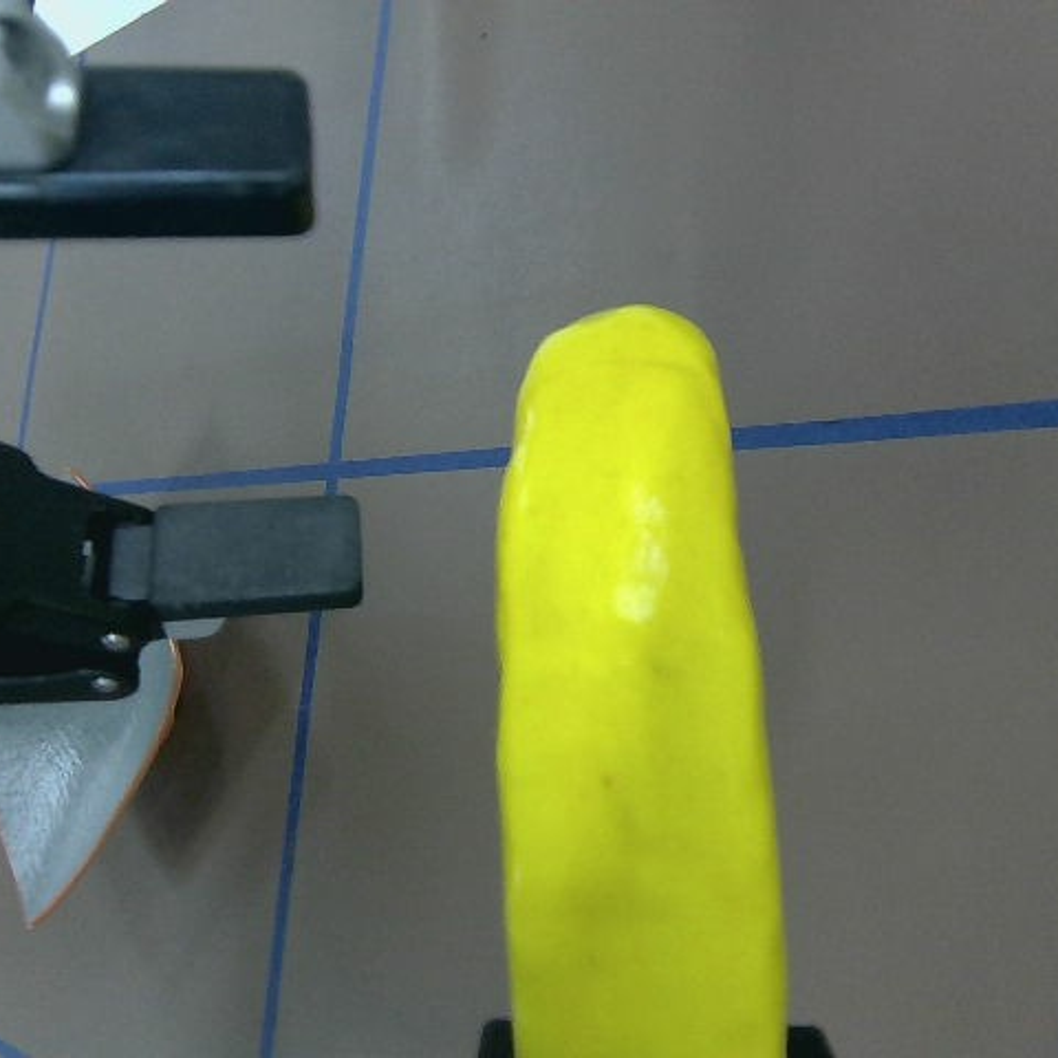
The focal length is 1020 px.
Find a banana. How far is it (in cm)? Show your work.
Position in the image: (644, 924)
Endpoints: (502, 695), (761, 678)
Apparent span = sqrt((761 - 502)^2 + (695 - 678)^2) = 260 px
Real span ≈ 3.4 cm
Depth = focal length * real span / apparent span = 1020 * 3.4 / 260 = 13.3 cm
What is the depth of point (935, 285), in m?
0.395
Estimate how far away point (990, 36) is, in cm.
39.8
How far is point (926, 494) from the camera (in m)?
0.383
